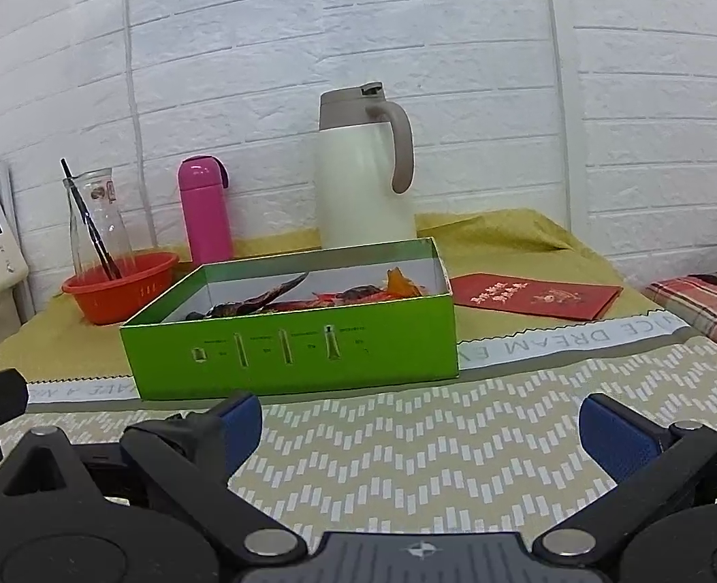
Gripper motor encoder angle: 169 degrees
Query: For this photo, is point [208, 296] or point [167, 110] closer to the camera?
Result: point [208, 296]
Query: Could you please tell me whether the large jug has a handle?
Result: Yes, the large jug has a handle on its right side.
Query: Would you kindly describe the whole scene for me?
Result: An open green box holding some dark, red and orange items sits on a table covered with patterned and yellowish cloths. Around it are a cream jug, a pink bottle, a reddish-orange bowl with a clear glass container, and a flat red item with gold decoration, all in front of a white brick-patterned wall. Black gripper parts with blue pads are visible along the bottom of the view.
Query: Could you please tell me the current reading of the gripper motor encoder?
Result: 169 degrees
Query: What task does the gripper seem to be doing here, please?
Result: Possibly reaching toward items on a table
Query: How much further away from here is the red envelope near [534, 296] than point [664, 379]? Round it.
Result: 21 cm
